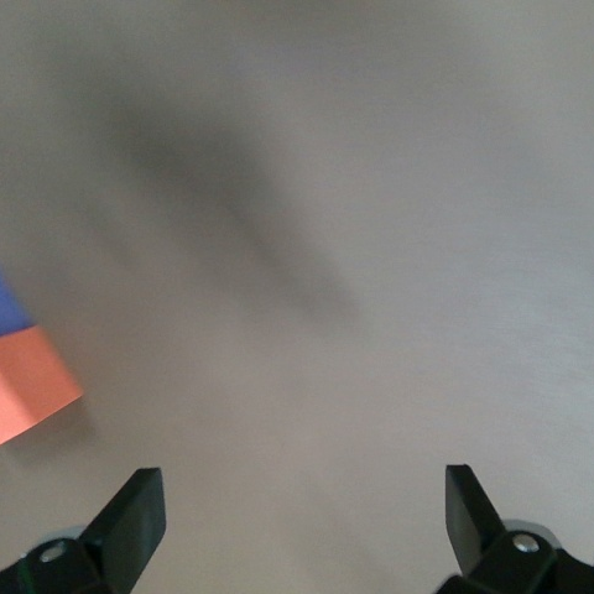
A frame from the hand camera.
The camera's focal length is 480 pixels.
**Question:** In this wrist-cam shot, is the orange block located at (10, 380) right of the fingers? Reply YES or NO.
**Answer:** NO

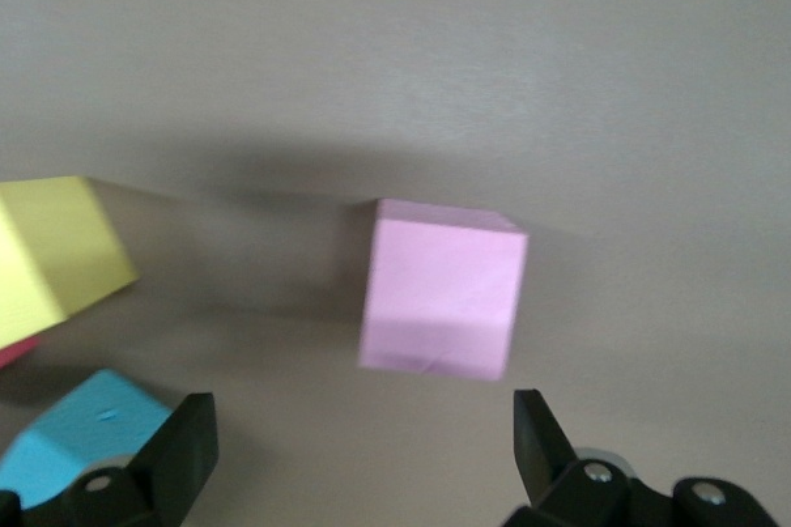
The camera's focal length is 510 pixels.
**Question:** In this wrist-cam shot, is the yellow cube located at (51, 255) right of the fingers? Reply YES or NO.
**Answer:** NO

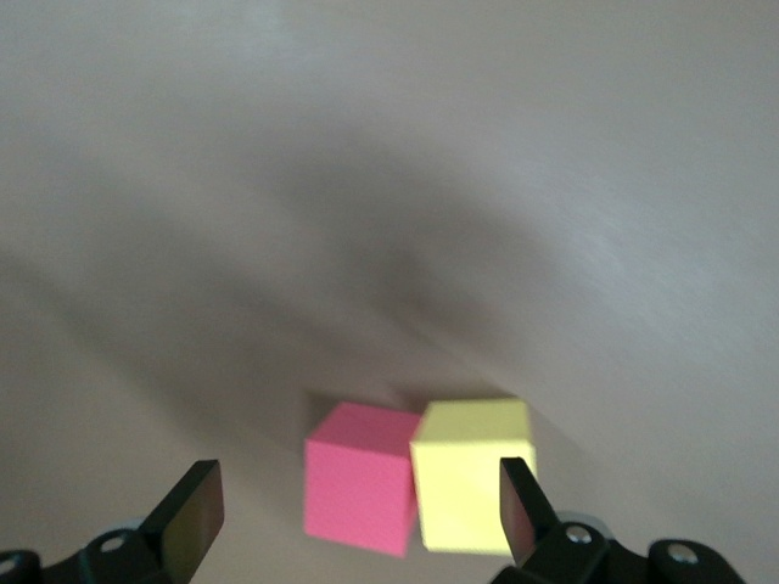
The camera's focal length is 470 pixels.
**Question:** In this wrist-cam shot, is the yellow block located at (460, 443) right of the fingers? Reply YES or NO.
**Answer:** YES

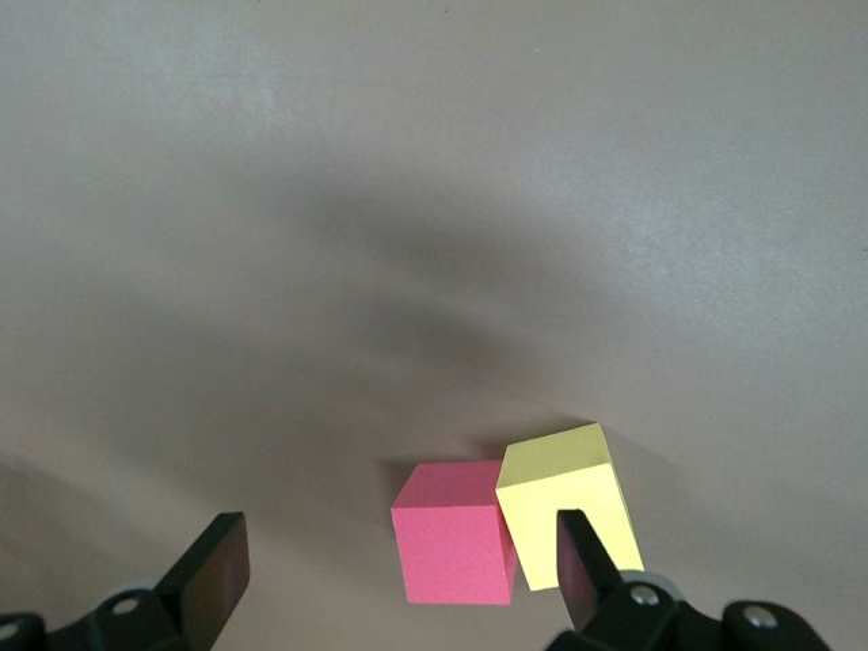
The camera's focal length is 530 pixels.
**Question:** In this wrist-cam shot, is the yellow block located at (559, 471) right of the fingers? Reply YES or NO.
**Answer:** YES

